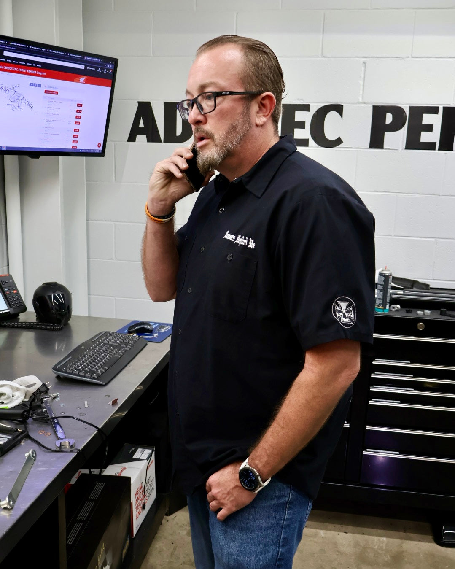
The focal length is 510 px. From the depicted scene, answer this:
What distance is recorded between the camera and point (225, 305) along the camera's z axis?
1.12 metres

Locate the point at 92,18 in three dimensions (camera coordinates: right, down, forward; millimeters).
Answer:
(-705, -1392, 2688)

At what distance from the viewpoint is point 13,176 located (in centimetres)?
250

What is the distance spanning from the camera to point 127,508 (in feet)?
5.96

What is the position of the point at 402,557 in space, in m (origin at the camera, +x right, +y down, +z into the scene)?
(0.75, 1.17, 2.19)

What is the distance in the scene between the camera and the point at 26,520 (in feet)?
3.32

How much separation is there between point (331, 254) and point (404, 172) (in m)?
1.82

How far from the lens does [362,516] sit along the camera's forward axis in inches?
96.9

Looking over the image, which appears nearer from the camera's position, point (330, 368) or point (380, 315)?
point (330, 368)

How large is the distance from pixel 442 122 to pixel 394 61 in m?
0.38

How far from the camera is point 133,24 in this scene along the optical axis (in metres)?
2.66

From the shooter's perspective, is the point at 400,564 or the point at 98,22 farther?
the point at 98,22

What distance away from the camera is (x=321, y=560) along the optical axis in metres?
2.16

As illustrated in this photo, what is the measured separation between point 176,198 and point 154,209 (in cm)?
7

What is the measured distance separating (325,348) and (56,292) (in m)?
1.41

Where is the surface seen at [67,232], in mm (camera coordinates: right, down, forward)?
(-864, -282, 2766)

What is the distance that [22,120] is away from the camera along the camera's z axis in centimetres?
215

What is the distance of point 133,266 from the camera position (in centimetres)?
293

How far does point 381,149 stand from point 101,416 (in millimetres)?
1932

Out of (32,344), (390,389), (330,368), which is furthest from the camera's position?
(390,389)

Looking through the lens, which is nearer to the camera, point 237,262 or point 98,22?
point 237,262

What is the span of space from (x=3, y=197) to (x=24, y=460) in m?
1.71

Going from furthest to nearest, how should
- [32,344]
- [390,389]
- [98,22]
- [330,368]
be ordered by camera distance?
[98,22]
[390,389]
[32,344]
[330,368]
